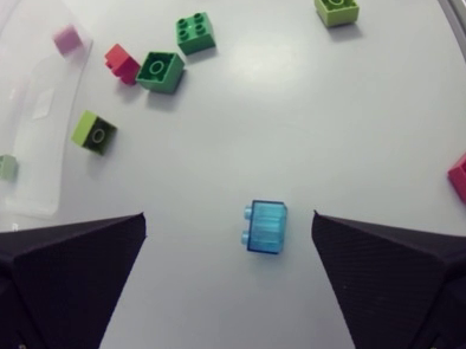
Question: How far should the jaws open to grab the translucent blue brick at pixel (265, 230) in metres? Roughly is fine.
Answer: I'd say 0.02 metres.

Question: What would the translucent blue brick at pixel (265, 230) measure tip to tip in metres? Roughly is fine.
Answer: I make the translucent blue brick at pixel (265, 230) about 0.03 metres.

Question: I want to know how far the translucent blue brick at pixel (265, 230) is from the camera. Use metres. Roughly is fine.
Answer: The depth is 0.15 metres.

